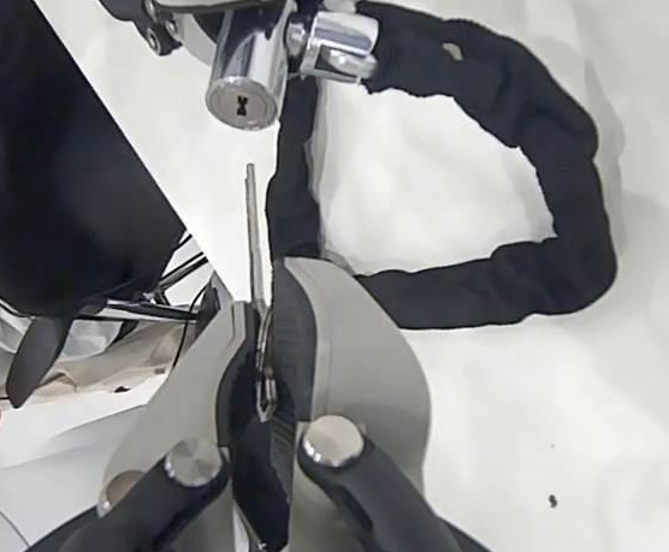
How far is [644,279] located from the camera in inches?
8.26

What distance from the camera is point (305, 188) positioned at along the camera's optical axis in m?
0.301

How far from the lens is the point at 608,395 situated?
23.2 cm

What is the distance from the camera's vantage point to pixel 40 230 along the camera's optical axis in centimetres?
50.3

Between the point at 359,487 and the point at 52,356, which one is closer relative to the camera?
the point at 359,487

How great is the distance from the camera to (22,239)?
494mm

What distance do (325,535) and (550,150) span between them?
0.152 m

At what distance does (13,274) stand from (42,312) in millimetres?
85

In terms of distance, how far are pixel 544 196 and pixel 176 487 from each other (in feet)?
0.547

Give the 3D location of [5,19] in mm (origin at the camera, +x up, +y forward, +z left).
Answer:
(237, 511, 307)

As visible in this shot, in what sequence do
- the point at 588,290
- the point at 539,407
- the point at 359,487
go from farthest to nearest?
the point at 539,407 > the point at 588,290 > the point at 359,487

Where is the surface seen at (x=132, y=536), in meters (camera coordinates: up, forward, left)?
(-0.034, 0.070, 0.026)

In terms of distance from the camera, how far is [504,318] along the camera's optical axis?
0.233m

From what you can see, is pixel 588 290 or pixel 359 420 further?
pixel 588 290

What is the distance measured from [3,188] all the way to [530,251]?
430mm

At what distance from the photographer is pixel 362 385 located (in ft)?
0.319

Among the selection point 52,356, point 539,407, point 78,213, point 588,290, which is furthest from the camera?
point 52,356

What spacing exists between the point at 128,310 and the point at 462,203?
1.991ft

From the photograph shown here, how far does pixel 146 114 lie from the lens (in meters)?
0.406

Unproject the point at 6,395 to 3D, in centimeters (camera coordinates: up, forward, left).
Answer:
(-18.3, 81.3, 50.1)

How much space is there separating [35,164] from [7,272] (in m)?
0.105

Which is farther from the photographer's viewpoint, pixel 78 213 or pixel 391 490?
pixel 78 213

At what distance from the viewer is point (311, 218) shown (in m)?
0.310
